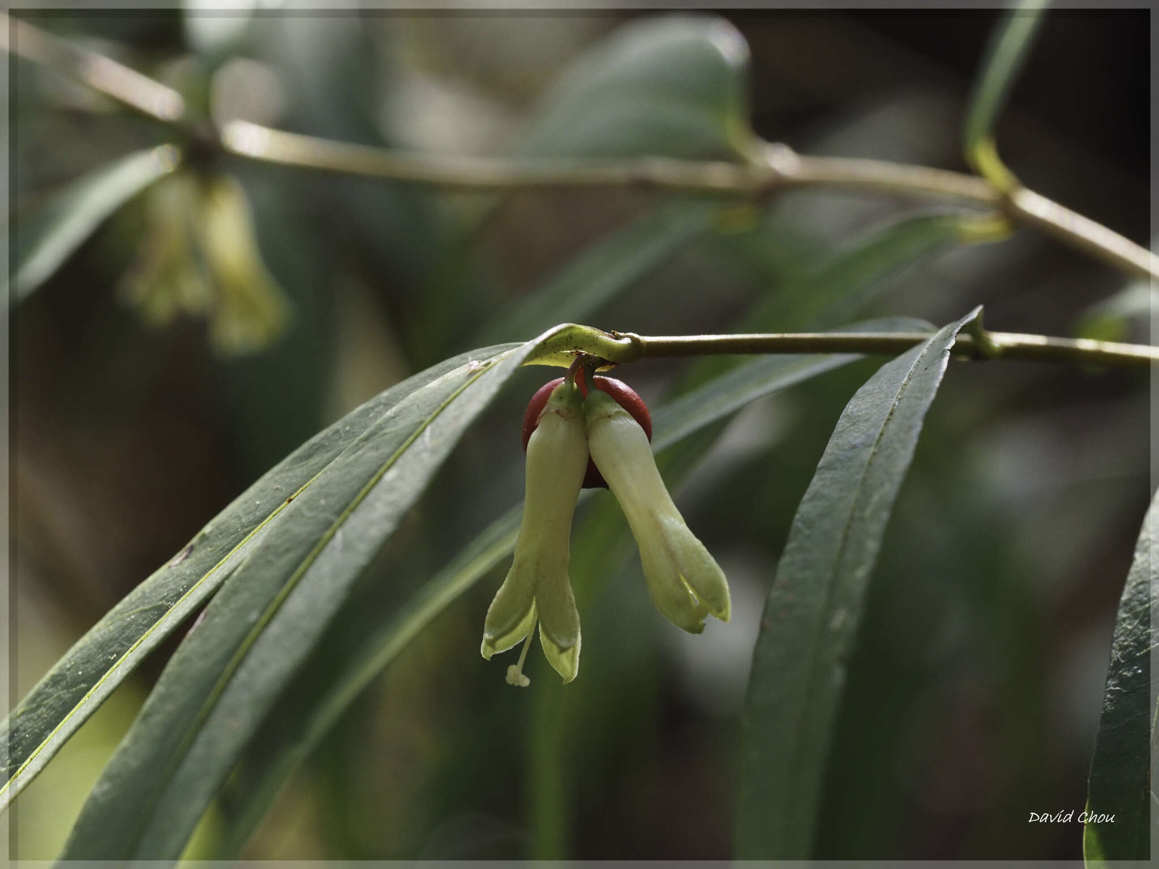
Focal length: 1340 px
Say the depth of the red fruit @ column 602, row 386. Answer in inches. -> The red fruit @ column 602, row 386 sits about 3 inches away.
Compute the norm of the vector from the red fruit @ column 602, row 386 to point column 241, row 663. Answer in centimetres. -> Around 2 centimetres.
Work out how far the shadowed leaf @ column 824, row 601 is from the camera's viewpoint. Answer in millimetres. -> It's 62 millimetres away.
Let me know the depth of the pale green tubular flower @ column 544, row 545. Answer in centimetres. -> The pale green tubular flower @ column 544, row 545 sits about 7 centimetres away.
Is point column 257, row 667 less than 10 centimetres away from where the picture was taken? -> Yes
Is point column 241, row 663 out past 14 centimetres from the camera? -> No
